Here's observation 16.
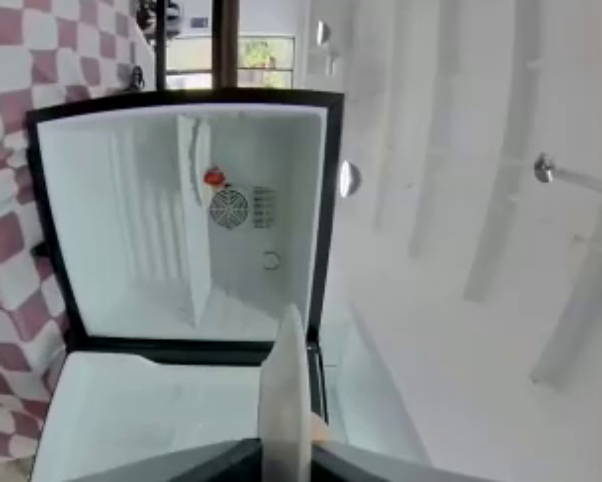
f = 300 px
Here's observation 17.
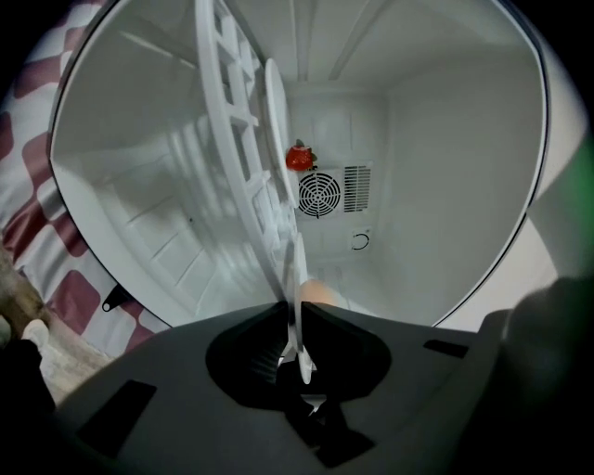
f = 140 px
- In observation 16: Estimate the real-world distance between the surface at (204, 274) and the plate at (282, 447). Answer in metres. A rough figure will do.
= 0.51
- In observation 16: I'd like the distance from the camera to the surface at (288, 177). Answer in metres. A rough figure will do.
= 0.61
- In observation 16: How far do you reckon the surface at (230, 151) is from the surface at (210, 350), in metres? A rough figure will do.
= 0.38
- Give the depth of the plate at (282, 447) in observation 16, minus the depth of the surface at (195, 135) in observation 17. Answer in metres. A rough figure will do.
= -0.09
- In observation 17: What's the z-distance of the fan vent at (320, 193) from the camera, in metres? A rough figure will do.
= 0.23
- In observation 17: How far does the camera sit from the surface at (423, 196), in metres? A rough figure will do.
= 0.14
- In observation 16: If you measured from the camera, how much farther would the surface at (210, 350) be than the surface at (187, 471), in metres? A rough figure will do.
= 0.39
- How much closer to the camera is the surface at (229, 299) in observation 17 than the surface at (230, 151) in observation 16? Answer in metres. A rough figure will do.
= 0.30
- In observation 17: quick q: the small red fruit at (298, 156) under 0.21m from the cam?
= yes
